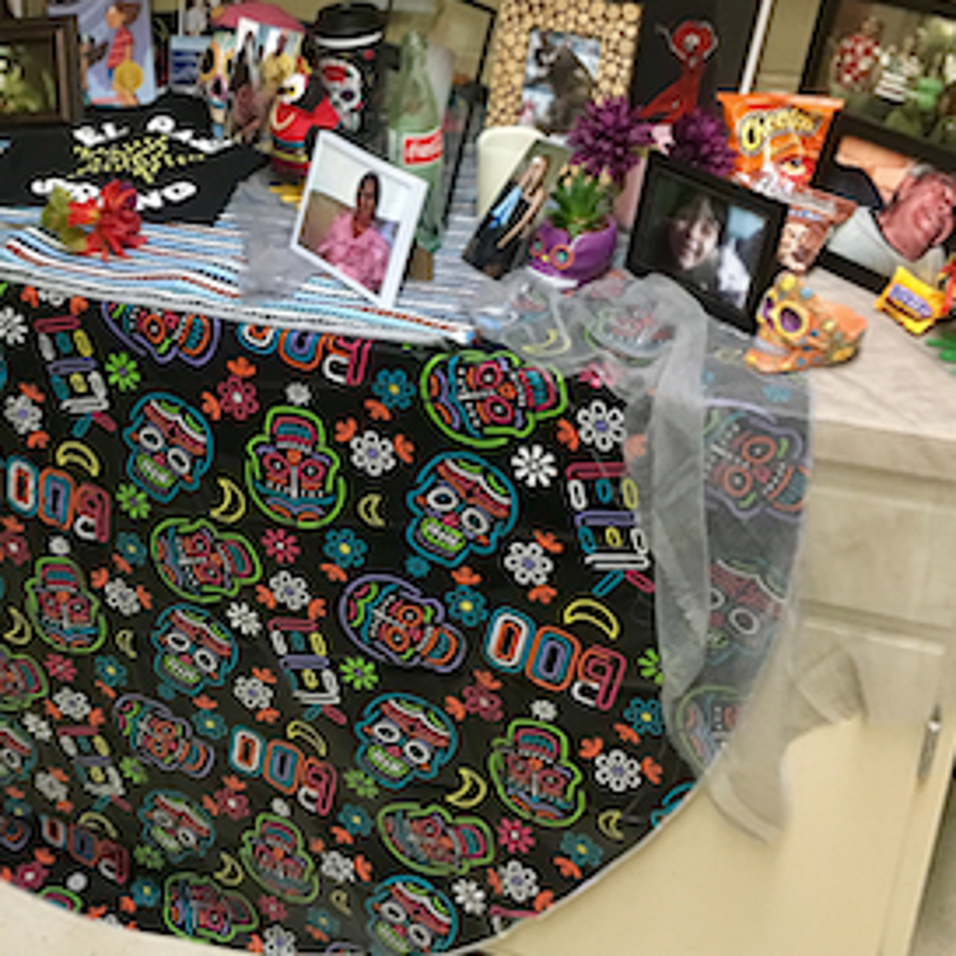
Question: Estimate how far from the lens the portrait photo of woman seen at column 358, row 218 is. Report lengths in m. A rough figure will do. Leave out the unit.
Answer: 2.0

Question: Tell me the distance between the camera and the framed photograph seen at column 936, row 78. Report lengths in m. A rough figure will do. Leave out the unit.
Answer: 2.0

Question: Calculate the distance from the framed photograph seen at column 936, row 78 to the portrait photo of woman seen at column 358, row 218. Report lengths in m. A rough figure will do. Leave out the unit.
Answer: 0.6

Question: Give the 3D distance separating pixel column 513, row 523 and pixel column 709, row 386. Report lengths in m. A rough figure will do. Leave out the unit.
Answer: 0.2

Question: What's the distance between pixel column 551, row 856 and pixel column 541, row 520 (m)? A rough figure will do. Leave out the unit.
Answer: 0.4

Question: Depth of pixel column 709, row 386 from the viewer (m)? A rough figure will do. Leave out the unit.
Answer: 1.8

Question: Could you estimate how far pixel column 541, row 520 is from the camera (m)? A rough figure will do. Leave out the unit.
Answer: 1.9

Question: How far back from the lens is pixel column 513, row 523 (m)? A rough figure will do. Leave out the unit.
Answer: 1.9

